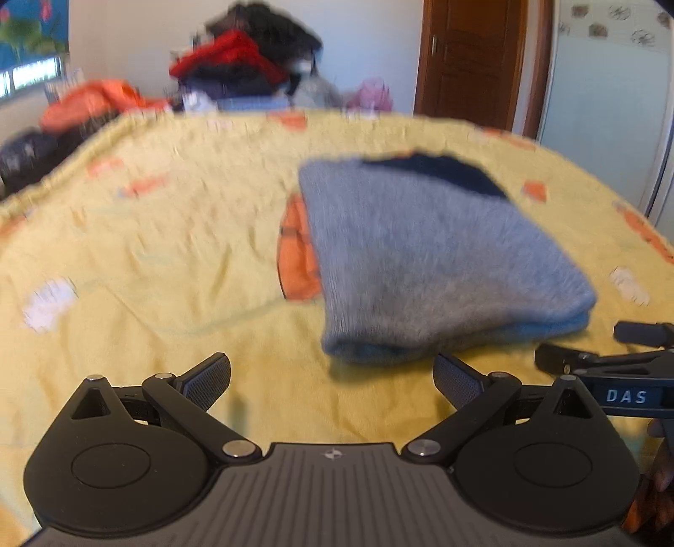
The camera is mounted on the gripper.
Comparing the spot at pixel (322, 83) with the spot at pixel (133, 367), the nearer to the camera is the spot at pixel (133, 367).
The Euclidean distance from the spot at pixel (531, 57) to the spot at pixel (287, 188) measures 2.695 m.
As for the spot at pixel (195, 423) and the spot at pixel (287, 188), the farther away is the spot at pixel (287, 188).
